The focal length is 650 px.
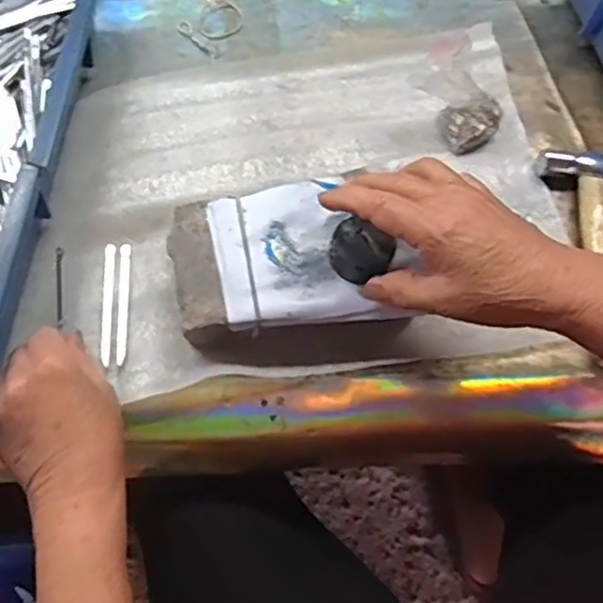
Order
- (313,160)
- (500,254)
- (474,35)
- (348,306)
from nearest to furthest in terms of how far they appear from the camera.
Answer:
(500,254) < (348,306) < (313,160) < (474,35)

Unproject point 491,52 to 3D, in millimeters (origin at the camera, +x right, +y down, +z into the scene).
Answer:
(148, -199, 537)

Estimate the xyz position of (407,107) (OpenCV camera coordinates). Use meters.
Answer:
(0.080, -0.153, 0.522)

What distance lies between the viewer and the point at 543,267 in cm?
35.5

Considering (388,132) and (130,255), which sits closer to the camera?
(130,255)

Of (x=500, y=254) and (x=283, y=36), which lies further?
(x=283, y=36)

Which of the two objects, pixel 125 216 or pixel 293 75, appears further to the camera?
pixel 293 75

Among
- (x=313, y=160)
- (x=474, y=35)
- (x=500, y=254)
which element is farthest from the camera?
(x=474, y=35)

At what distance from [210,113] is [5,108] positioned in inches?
6.11

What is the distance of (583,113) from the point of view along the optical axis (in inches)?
21.14

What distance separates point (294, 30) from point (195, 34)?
8.5 centimetres

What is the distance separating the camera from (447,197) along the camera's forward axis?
0.38m

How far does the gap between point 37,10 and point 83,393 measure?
31.5 cm

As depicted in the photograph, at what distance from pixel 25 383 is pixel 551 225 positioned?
0.37 m

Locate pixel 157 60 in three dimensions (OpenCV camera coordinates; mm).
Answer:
(-121, -203, 523)

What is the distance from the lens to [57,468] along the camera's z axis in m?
0.34

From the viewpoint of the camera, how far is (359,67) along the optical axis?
1.737 feet

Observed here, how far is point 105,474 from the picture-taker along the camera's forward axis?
34.5 cm

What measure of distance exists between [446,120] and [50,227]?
311 millimetres

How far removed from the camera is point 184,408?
427 millimetres

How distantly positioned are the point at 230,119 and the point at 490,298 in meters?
0.24

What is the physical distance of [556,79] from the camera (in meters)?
0.55

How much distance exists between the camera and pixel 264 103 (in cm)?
50.4
